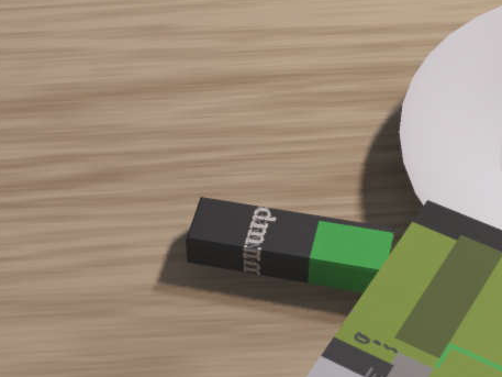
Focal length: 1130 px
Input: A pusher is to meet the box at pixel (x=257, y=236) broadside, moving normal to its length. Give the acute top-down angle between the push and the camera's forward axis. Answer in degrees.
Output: 13
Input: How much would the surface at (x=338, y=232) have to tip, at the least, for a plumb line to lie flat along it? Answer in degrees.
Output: 90
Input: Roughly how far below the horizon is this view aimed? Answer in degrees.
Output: 47
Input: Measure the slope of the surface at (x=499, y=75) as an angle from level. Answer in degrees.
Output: 21
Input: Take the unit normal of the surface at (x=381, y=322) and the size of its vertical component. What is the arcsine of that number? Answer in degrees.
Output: 90
